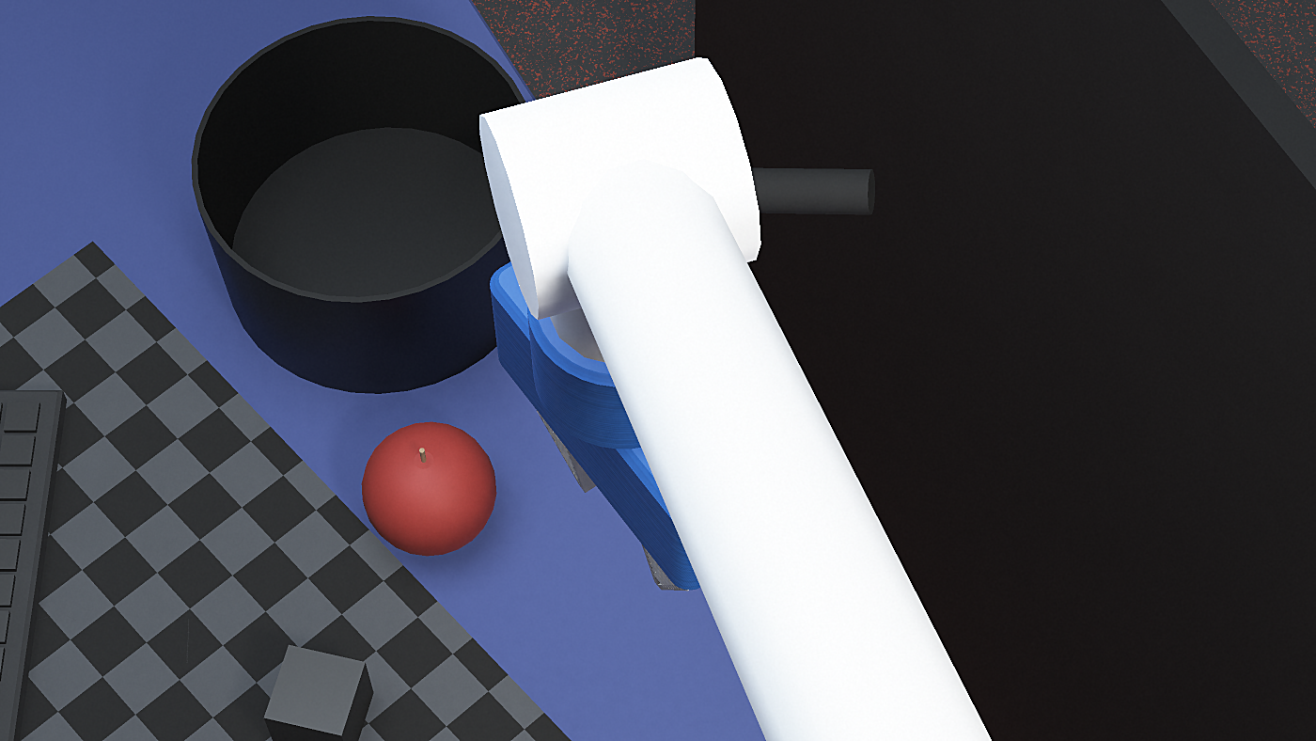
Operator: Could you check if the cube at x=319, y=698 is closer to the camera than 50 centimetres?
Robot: nope
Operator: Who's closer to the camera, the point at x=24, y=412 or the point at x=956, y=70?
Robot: point at x=24, y=412
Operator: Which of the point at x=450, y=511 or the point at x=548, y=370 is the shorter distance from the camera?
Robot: point at x=548, y=370
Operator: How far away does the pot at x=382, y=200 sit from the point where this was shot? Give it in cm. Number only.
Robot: 136
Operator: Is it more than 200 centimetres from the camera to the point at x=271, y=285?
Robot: nope
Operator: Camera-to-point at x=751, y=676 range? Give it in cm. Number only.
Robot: 66
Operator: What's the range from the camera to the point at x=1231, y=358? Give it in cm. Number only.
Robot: 134
